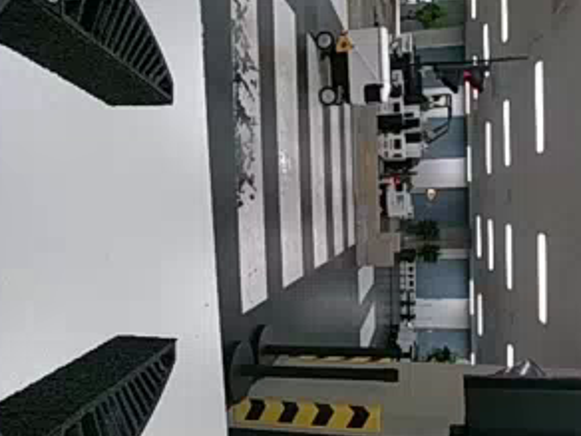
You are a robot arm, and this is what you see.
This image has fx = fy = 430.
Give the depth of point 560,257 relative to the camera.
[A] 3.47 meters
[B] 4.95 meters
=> [B]
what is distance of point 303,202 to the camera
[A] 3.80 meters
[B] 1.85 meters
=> [A]
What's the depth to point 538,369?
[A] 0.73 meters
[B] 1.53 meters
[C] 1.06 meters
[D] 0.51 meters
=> [B]
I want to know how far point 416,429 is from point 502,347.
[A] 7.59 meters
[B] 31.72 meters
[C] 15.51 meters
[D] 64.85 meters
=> [A]
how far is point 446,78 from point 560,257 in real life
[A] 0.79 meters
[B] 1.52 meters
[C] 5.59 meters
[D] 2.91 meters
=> [D]
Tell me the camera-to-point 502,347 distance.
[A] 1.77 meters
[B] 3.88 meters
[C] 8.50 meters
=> [C]
